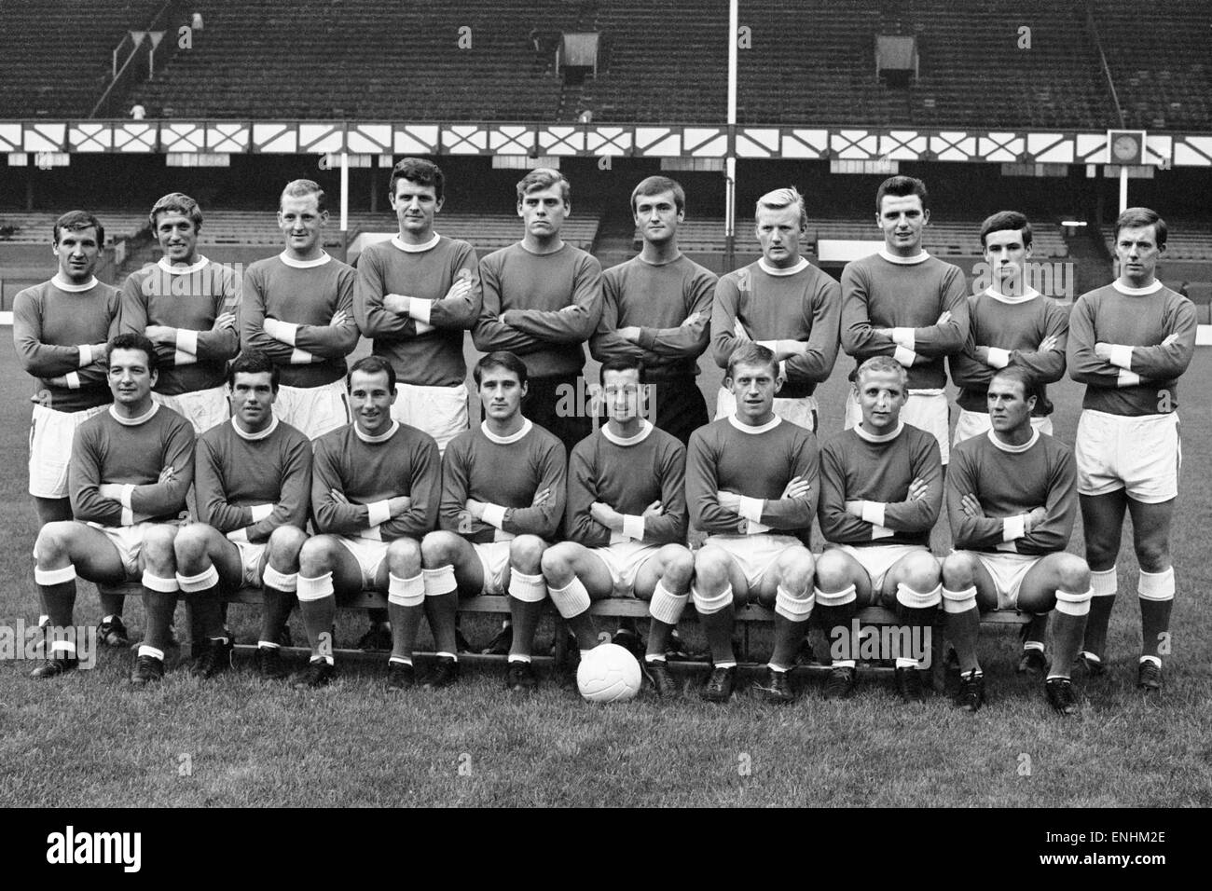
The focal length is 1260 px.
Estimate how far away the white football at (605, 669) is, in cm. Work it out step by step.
Edges: (575, 675), (642, 675)
Actual size ≈ 27.3 cm
Apparent size = 642 − 575 = 67 px
Distance = focal length × actual size ÷ apparent size = 1260 × 27.3 ÷ 67 = 513.4 cm
